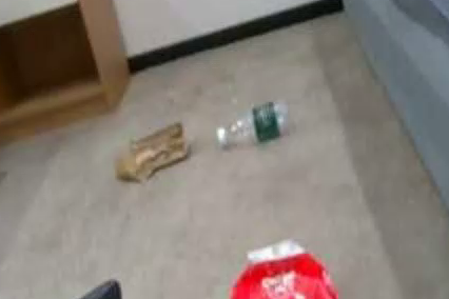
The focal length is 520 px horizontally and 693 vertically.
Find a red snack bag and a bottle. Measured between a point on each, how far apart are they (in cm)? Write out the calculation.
Red snack bag: at (282, 293), depth ≈ 76.4 cm
Bottle: at (261, 126), depth ≈ 124.0 cm
Gap in the image plane ≈ 25.5 cm
Depth gap = 124.0 - 76.4 = 47.6 cm
Distance = √(gap in the image plane² + depth gap²) = √(25.5² + 47.6²) = 54.0 cm
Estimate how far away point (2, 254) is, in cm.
113.5
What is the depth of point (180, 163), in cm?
127.7
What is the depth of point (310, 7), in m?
1.931
